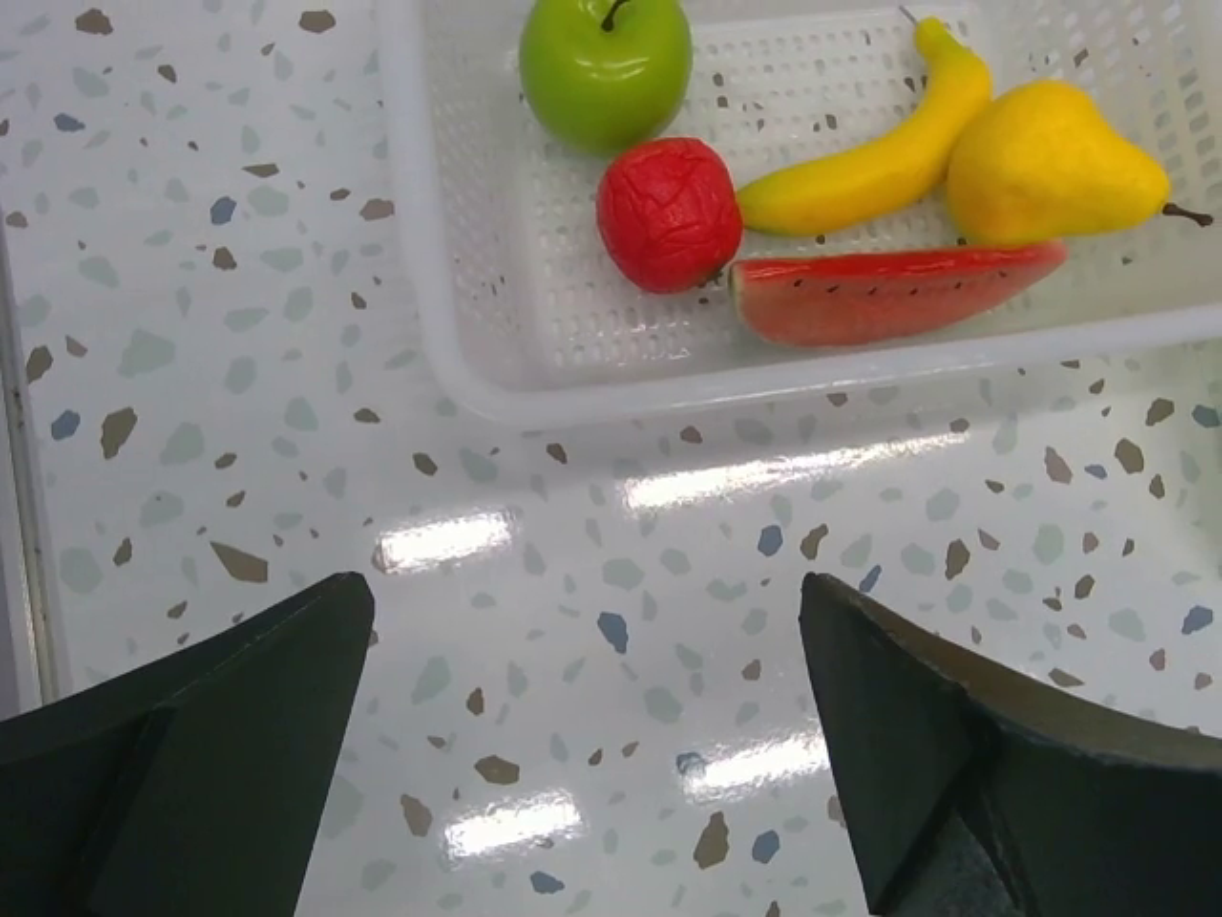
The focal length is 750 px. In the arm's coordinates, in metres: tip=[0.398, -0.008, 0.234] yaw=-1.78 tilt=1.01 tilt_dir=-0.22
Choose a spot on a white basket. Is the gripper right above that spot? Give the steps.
White basket: pixel (497, 392)
Going straight down, the gripper lands at: (590, 591)
Offset right in the image ≈ -0.033 m
Offset up in the image ≈ 0.070 m
Image right, in the arm's axes = (cos(yaw), sin(yaw)) = (cos(-1.78), sin(-1.78)) = (-0.208, -0.978)
Image up, in the arm's axes = (-sin(yaw), cos(yaw)) = (0.978, -0.208)
Move = offset right · image right + offset up · image up = -0.033 · (-0.208, -0.978) + 0.070 · (0.978, -0.208) = (0.075, 0.018) m
Goal = tip + move = (0.398, -0.008) + (0.075, 0.018) = (0.473, 0.010) m
Length of the move = √(0.075² + 0.018²) = 0.077 m
Lined up (within 0.02 m)? 0.077 ≥ 0.02, so no
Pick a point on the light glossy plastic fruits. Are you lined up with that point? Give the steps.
Light glossy plastic fruits: pixel (669, 211)
Going straight down, the gripper lands at: (590, 591)
Offset right in the image ≈ 0.033 m
Offset up in the image ≈ 0.159 m
Image right, in the arm's axes = (cos(yaw), sin(yaw)) = (cos(-1.78), sin(-1.78)) = (-0.208, -0.978)
Image up, in the arm's axes = (-sin(yaw), cos(yaw)) = (0.978, -0.208)
Move = offset right · image right + offset up · image up = 0.033 · (-0.208, -0.978) + 0.159 · (0.978, -0.208) = (0.149, -0.065) m
Goal = tip + move = (0.398, -0.008) + (0.149, -0.065) = (0.547, -0.073) m
Length of the move = √(0.149² + (-0.065)²) = 0.163 m
Lined up (within 0.02 m)? 0.163 ≥ 0.02, so no
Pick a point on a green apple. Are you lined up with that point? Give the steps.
Green apple: pixel (606, 67)
Going straight down, the gripper lands at: (590, 591)
Offset right in the image ≈ 0.006 m
Offset up in the image ≈ 0.223 m
Image right, in the arm's axes = (cos(yaw), sin(yaw)) = (cos(-1.78), sin(-1.78)) = (-0.208, -0.978)
Image up, in the arm's axes = (-sin(yaw), cos(yaw)) = (0.978, -0.208)
Move = offset right · image right + offset up · image up = 0.006 · (-0.208, -0.978) + 0.223 · (0.978, -0.208) = (0.217, -0.052) m
Goal = tip + move = (0.398, -0.008) + (0.217, -0.052) = (0.615, -0.060) m
Length of the move = √(0.217² + (-0.052)²) = 0.223 m
Lined up (within 0.02 m)? 0.223 ≥ 0.02, so no
